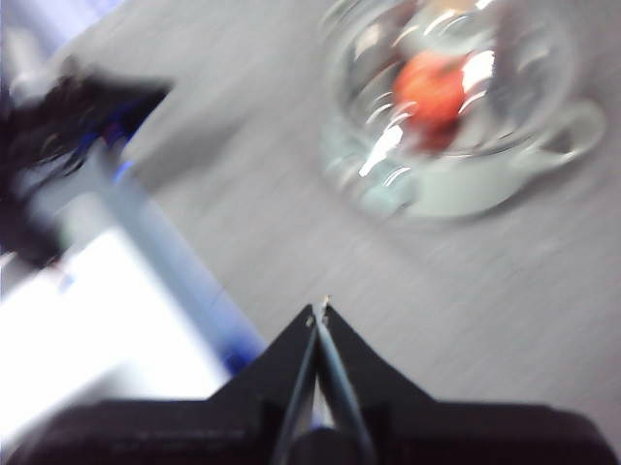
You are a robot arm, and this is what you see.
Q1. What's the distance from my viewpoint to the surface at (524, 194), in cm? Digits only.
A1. 50.4

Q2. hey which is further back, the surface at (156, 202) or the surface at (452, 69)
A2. surface at (156, 202)

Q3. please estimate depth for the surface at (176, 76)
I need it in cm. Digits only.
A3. 68.2

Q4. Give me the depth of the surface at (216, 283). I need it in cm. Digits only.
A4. 52.4

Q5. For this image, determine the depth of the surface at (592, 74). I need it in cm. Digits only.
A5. 55.6

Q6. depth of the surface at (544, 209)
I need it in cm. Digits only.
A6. 49.3

